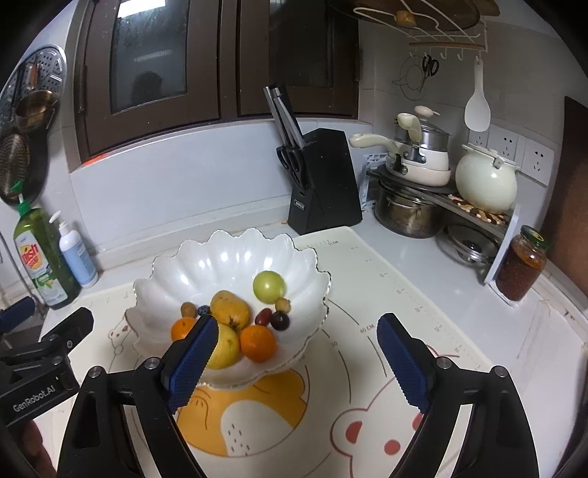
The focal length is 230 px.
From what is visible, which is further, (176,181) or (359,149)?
(359,149)

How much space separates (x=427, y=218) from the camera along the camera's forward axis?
1.556 feet

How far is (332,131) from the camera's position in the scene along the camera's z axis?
16.14 inches

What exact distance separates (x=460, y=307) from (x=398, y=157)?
34.8cm

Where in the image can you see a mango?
(230, 309)

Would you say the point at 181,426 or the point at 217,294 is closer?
the point at 181,426

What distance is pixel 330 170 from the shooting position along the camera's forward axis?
1.424 ft

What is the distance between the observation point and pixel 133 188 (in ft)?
1.231

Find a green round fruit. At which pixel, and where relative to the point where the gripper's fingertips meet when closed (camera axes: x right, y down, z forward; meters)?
[269, 287], offset (-0.040, 0.012, 0.186)

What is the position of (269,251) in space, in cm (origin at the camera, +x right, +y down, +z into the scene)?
(-4.7, -0.2, 38.4)

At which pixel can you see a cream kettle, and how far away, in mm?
(485,184), 322 mm

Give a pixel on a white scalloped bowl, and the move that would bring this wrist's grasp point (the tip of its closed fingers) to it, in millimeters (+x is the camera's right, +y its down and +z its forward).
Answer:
(228, 257), offset (-122, -28, 257)

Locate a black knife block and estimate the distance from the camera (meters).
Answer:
(323, 184), 0.446 meters

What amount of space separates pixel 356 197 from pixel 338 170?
0.095m

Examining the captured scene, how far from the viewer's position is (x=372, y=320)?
318 mm

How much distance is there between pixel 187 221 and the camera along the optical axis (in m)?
0.473

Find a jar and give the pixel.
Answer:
[522, 268]

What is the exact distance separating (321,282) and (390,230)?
1.087ft

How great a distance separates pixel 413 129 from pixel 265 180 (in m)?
0.351

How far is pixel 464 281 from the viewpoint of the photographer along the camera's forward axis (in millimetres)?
380

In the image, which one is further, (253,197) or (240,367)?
(253,197)

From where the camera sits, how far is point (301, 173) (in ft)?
1.390

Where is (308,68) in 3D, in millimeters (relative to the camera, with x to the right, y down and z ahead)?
(29, -491, 458)
